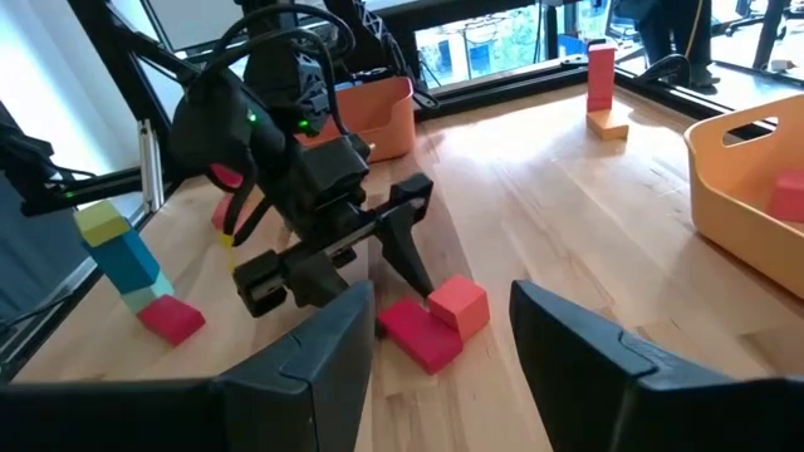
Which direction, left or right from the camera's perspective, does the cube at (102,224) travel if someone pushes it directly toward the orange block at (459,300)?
right
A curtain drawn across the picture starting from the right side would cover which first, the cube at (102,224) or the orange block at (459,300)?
the orange block
